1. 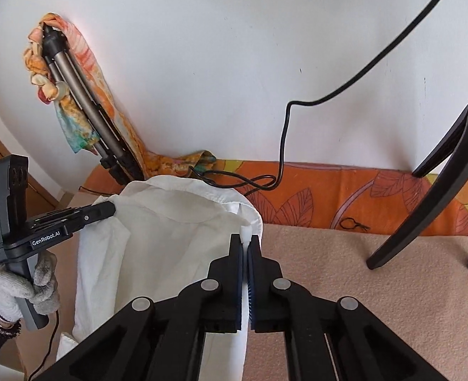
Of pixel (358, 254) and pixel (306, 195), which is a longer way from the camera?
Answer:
pixel (306, 195)
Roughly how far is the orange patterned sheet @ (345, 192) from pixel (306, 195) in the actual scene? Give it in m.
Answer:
0.045
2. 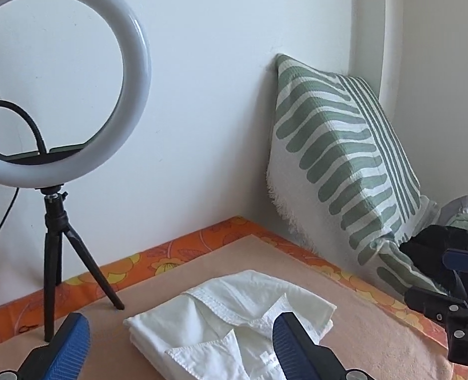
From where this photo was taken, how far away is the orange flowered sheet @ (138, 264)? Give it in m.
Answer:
0.544
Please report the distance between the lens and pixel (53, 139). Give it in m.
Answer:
0.383
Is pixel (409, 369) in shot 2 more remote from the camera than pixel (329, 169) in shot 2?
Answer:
no
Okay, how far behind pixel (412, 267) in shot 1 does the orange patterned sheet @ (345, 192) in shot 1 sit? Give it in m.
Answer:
0.076
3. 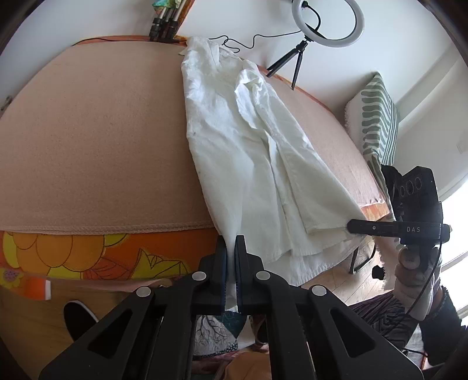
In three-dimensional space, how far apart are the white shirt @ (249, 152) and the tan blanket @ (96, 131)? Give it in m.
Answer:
0.184
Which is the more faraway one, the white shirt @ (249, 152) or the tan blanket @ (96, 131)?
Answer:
white shirt
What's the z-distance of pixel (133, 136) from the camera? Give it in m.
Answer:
0.169
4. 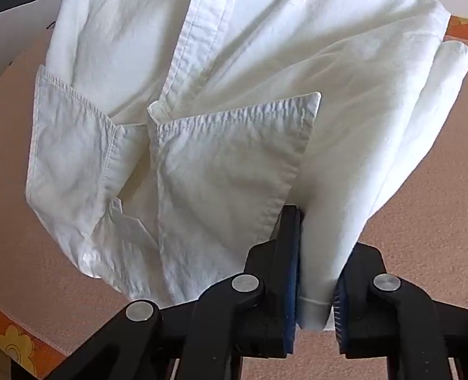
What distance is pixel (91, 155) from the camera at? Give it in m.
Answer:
0.166
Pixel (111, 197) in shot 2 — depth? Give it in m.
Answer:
0.497
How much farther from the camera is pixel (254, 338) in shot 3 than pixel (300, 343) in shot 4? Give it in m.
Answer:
0.162
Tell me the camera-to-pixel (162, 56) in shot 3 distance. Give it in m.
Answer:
0.295
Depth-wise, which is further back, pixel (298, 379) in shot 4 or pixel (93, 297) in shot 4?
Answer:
pixel (93, 297) in shot 4
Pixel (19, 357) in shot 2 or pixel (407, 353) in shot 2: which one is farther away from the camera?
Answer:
pixel (407, 353) in shot 2
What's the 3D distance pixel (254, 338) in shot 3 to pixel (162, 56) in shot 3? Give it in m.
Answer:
0.775
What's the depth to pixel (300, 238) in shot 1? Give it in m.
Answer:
0.203
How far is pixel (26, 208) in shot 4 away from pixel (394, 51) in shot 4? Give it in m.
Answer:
0.394
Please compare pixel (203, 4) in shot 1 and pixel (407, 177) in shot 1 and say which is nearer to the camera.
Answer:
pixel (203, 4) in shot 1
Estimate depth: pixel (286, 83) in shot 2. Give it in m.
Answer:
0.697
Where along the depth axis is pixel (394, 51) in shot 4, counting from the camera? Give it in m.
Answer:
0.108
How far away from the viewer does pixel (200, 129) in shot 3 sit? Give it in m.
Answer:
0.194
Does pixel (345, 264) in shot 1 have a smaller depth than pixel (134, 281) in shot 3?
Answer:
no
